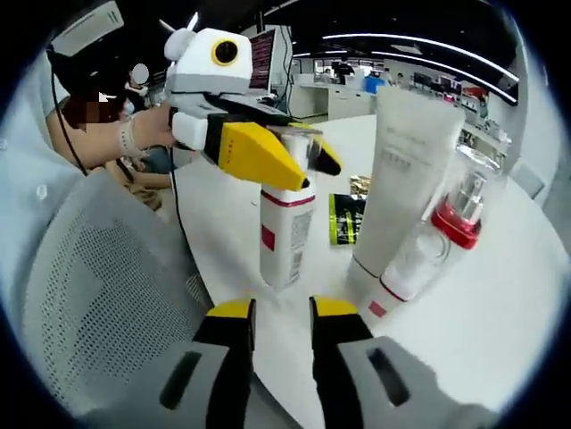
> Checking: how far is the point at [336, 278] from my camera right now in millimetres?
197
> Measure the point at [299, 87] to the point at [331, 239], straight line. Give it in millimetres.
3706
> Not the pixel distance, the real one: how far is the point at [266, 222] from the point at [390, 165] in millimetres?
91
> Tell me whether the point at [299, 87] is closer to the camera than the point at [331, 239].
Nope
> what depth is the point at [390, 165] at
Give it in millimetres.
107
